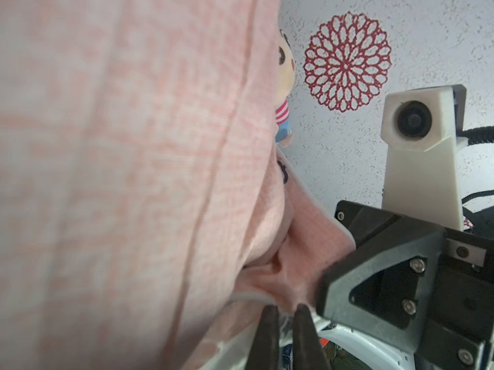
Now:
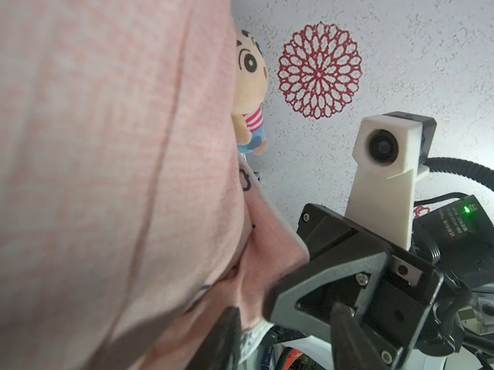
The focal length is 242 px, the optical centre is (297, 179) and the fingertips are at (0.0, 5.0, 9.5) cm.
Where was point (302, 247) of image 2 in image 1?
[346, 234]
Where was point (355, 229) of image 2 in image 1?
[397, 215]
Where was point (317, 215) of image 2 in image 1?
[353, 209]
